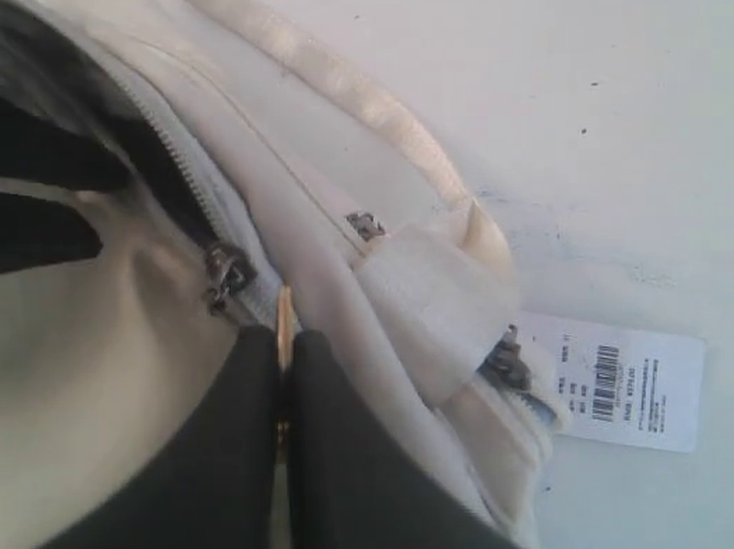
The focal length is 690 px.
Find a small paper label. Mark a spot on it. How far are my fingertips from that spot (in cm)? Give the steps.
Where the fingertips would meet: at (281, 379), depth: about 12.0 cm
Small paper label: at (629, 384), depth: about 29.1 cm
Ahead = object depth - fingertip depth = 29.1 - 12.0 = 17.1 cm
Right of the fingertips: about 14.5 cm
Down from the fingertips: about 4.7 cm
Total distance = sqrt(ahead^2 + right^2 + down^2) = sqrt(17.1^2 + 14.5^2 + 4.7^2) = 22.9 cm
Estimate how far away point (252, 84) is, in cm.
33.3
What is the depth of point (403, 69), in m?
0.325
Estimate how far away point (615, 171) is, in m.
0.306
